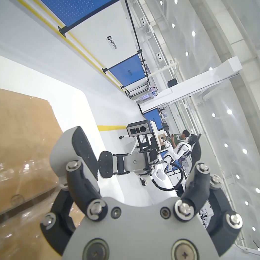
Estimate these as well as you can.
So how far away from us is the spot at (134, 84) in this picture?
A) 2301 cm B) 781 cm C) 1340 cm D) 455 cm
D
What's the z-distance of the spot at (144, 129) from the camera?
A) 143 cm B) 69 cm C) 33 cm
C
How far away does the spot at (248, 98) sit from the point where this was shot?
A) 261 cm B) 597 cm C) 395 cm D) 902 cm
C
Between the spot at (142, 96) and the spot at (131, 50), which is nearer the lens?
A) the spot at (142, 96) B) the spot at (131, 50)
B
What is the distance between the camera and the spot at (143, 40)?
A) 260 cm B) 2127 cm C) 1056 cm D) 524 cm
D
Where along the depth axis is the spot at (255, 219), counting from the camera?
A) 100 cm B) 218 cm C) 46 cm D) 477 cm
D
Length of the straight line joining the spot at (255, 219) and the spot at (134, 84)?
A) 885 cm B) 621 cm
A
